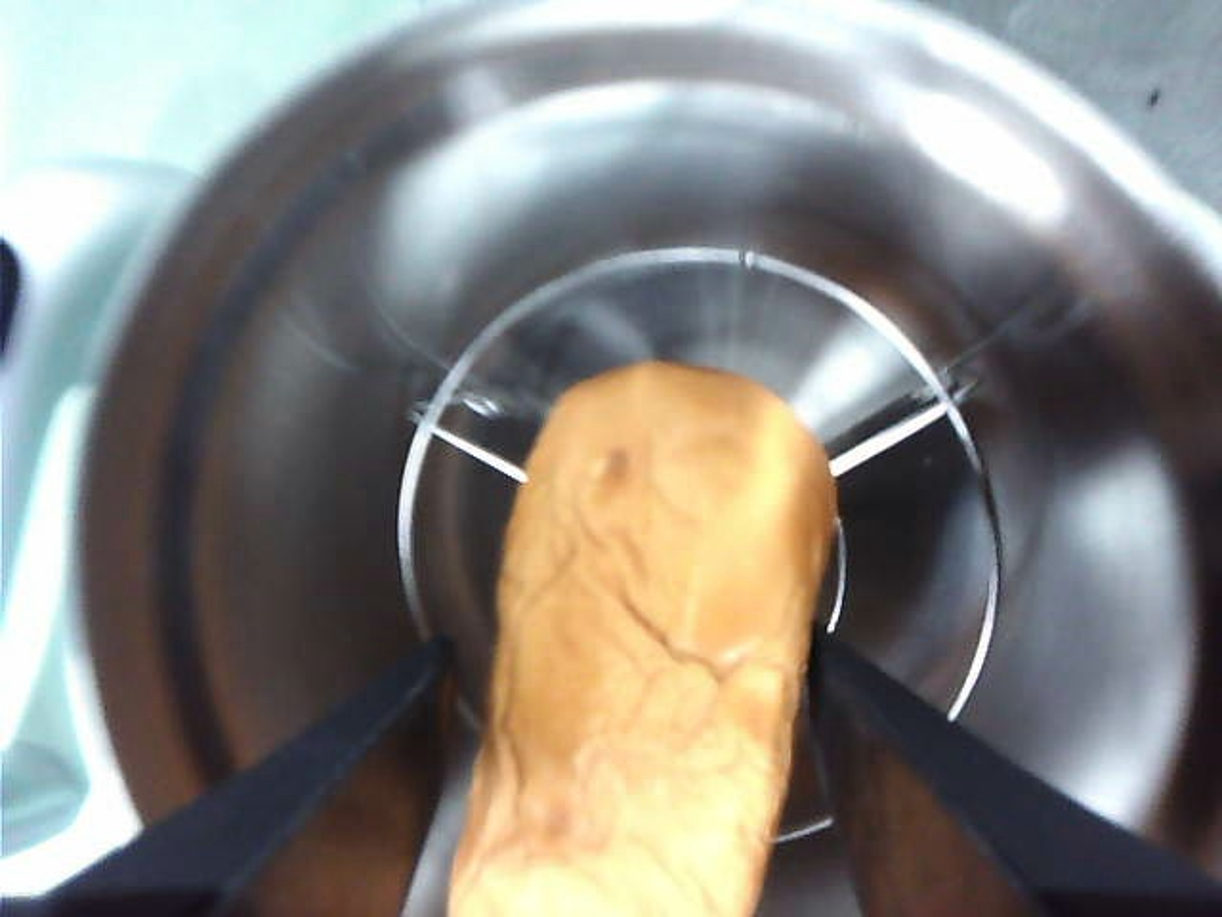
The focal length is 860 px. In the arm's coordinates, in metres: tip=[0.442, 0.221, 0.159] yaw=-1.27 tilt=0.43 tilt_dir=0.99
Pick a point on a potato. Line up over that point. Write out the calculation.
Potato: at (650, 633)
Where the gripper would land: (633, 662)
Error right in the picture ≈ 0.007 m
Error up in the picture ≈ 0.008 m
Picture right, in the arm's axes = (cos(yaw), sin(yaw)) = (cos(-1.27), sin(-1.27)) = (0.296, -0.955)
Picture up, in the arm's axes = (-sin(yaw), cos(yaw)) = (0.955, 0.296)
Move = error right · picture right + error up · picture up = 0.007 · (0.296, -0.955) + 0.008 · (0.955, 0.296) = (0.010, -0.004) m
Target = tip + move = (0.442, 0.221) + (0.010, -0.004) = (0.452, 0.217) m
Distance to move = √(0.010² + (-0.004)²) = 0.011 m
Already lined up (within 0.02 m)? 0.011 < 0.02, so yes
